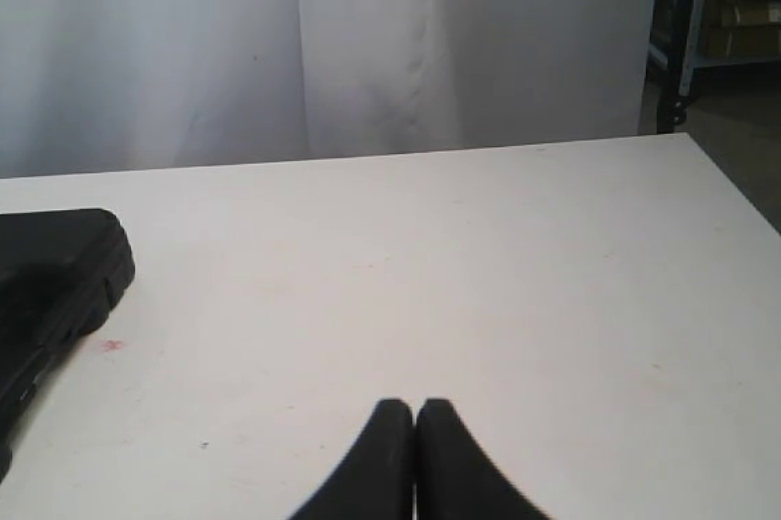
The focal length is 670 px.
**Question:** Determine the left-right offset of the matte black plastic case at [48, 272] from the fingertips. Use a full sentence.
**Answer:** Lining my fingers up with the matte black plastic case at [48, 272] takes a sideways move of 22.5 cm left.

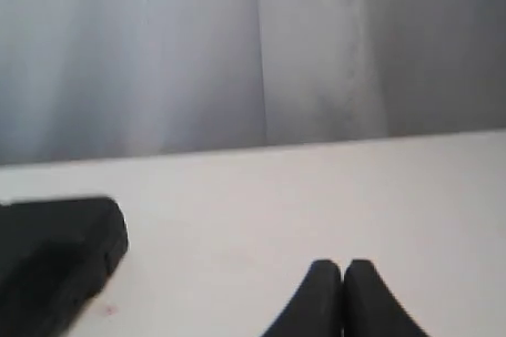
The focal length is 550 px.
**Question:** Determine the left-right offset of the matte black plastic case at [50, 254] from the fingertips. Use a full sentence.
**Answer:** Lining my fingers up with the matte black plastic case at [50, 254] takes a sideways move of 22.8 cm left.

